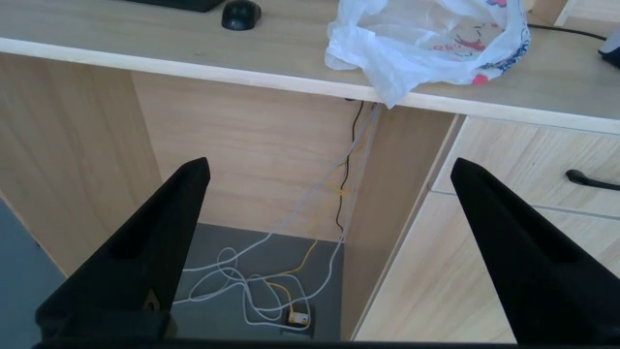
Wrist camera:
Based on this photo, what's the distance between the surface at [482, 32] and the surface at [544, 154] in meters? 0.206m
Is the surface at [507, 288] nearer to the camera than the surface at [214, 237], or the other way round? the surface at [507, 288]
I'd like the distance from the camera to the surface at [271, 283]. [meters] 1.213m
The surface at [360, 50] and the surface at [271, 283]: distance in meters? 1.031m
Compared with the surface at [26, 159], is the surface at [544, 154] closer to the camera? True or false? true
